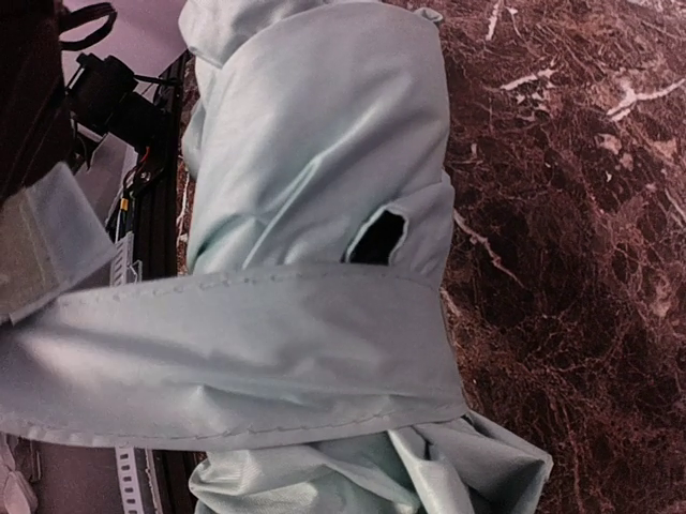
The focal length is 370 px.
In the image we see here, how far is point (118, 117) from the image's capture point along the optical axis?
0.381 meters

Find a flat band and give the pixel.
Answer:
(215, 352)

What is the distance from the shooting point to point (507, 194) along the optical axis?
0.183 metres

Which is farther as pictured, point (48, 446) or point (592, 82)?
point (48, 446)

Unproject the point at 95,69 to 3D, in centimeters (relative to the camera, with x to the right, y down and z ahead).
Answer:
(-26.9, -21.4, 31.9)

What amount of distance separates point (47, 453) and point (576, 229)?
25.61 inches

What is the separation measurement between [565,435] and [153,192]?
0.438m

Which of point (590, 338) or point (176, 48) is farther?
point (176, 48)

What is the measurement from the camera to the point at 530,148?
0.183m

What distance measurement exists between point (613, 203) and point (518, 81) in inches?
4.06

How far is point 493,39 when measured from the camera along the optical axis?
22.0 cm

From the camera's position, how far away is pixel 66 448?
0.339 m

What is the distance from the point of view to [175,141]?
409 mm

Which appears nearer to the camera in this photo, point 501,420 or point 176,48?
point 501,420

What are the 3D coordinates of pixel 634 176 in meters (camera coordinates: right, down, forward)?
(0.159, -0.043, 0.145)

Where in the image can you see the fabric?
(311,161)

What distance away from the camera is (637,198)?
0.467 feet

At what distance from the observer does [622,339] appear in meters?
0.129

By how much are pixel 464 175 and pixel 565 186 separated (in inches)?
2.32
